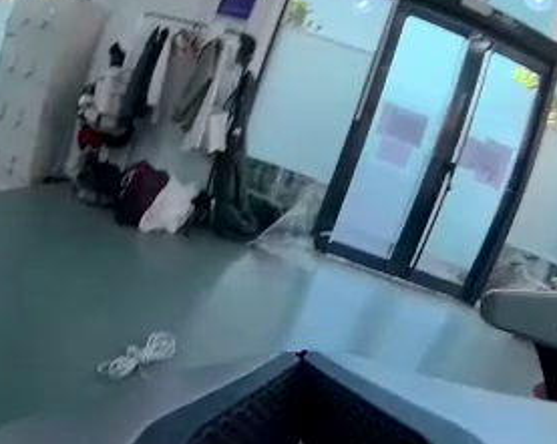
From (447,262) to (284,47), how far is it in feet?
8.385

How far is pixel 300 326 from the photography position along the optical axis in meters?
1.541

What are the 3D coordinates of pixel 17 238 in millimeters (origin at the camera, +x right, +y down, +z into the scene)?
(-1349, 97, 1320)

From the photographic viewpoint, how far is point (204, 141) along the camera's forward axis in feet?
6.792

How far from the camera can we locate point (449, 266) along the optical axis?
2.672m

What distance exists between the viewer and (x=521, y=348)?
2.018 meters

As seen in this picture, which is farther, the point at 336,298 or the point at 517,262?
the point at 517,262

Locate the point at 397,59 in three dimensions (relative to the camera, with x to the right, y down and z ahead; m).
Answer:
(1.061, -1.473, 2.410)

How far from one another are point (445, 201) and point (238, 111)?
1.991 metres

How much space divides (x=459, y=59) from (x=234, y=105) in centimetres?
209.8

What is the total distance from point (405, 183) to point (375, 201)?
32.5cm

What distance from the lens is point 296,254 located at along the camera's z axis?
2502 millimetres

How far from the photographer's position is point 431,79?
7.857 feet

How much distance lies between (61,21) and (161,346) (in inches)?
105.71

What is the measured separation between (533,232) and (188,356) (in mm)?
3178

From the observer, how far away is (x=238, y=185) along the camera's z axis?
2299 millimetres

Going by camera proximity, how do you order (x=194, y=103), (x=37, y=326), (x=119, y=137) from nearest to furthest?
(x=37, y=326) → (x=194, y=103) → (x=119, y=137)

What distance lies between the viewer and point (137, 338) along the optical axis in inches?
42.36

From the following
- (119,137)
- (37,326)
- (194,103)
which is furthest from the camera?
(119,137)

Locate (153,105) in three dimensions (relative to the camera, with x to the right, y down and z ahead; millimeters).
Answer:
(-904, -829, 2030)

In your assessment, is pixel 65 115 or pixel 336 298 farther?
pixel 65 115

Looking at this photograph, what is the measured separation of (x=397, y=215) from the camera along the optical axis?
2.686 meters

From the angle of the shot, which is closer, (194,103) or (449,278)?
(194,103)
